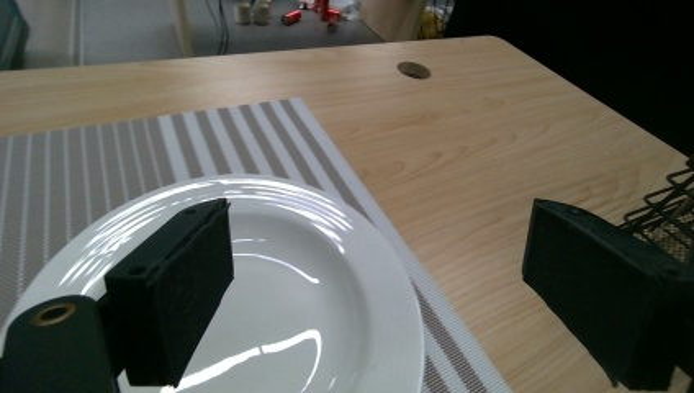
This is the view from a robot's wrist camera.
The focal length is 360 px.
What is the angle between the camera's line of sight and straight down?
44 degrees

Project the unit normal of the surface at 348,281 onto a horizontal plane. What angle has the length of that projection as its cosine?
39 degrees

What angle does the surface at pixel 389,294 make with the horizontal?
11 degrees

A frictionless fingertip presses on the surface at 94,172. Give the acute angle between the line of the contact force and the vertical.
0 degrees

